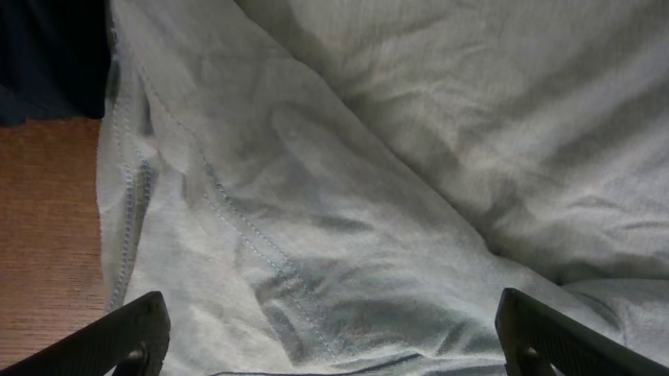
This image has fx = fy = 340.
Question: What's the camera depth reading for the point at column 615, row 235? Report lengths in cm. Reply in plain English.
Answer: I'd estimate 14.0 cm.

Question: Determine the distance from the point at column 62, row 297 to the point at column 221, row 45. Report lengths in cm. Reply in plain English.
Answer: About 12.9 cm, straight-line.

Question: What's the depth to the point at column 124, row 160? Report lengths in cm. Reply in plain English.
Answer: Somewhere near 12.6 cm.

Question: Camera-to-point at column 374, row 26 range? Report lengths in cm. Reply in plain English.
Answer: It's 12.0 cm away.

Question: does the camera sit more than 7 cm from the point at column 221, row 45
Answer: yes

Question: Range to the point at column 156, row 90? Report lengths in cm. Reply in plain English.
Answer: The point at column 156, row 90 sits about 12.0 cm away.

